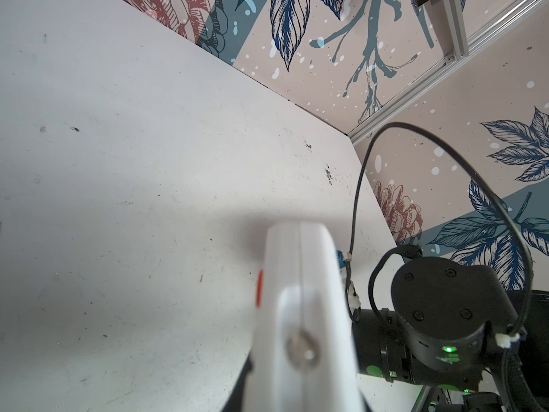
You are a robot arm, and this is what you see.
### What's the camera's distance to pixel (100,340) in inches?
7.8

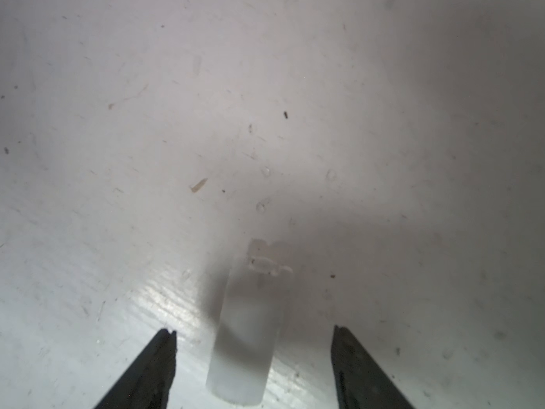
### What's the camera's distance to pixel (308,393) in inches?
4.7

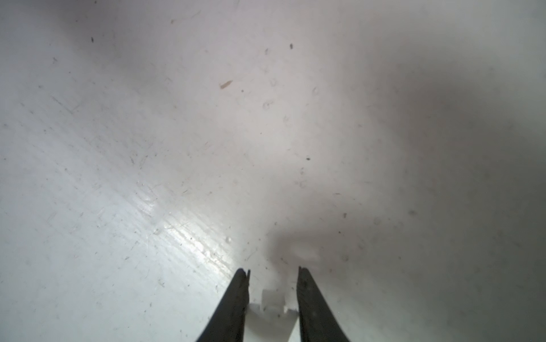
### What's the camera's distance to pixel (273,34) in inches?
4.7

